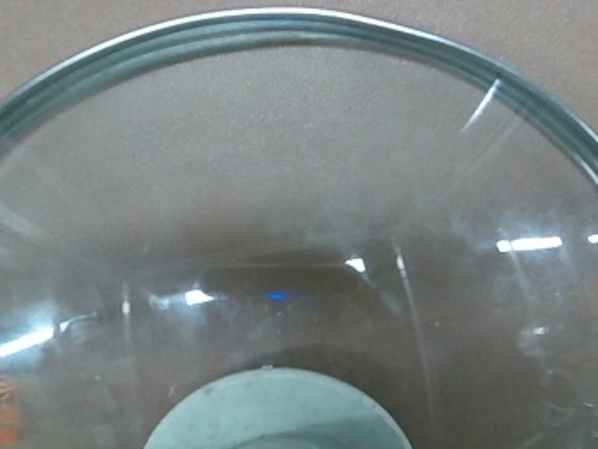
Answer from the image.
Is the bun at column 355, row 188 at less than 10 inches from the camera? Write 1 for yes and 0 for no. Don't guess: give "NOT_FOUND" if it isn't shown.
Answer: NOT_FOUND
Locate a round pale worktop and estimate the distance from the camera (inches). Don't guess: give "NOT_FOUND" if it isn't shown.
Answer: NOT_FOUND
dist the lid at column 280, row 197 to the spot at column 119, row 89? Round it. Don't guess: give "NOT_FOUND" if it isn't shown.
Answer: The actual distance between the lid at column 280, row 197 and the spot at column 119, row 89 is close to 2 inches.
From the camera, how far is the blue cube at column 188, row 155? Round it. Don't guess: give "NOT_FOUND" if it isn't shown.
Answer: NOT_FOUND
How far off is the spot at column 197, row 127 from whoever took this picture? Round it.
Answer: The scene depth at the spot at column 197, row 127 is 7 inches.
